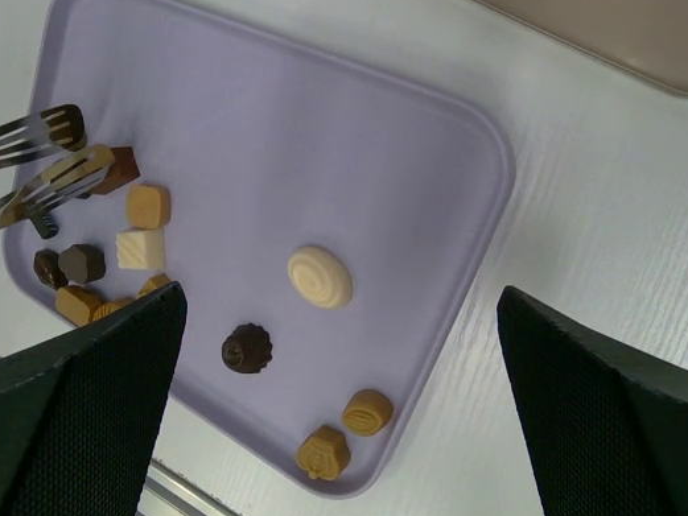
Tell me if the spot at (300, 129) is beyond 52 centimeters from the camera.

No

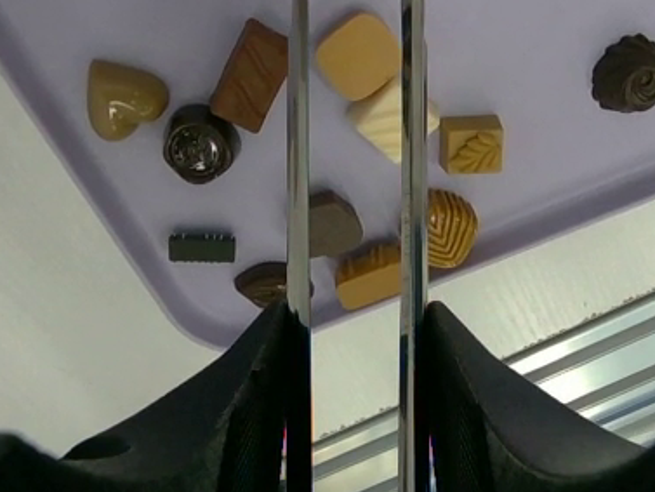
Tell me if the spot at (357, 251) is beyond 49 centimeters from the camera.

No

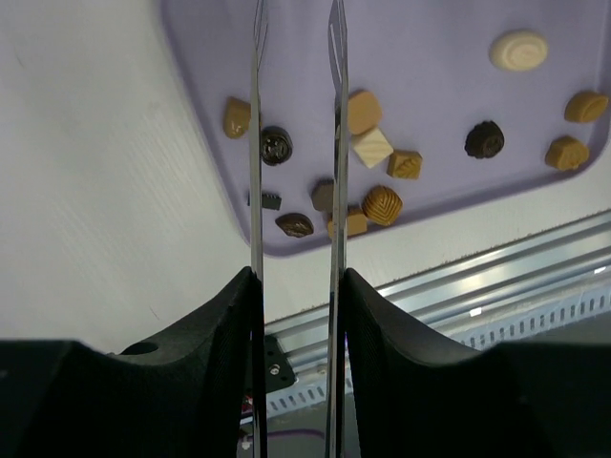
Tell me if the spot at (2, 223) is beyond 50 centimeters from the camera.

No

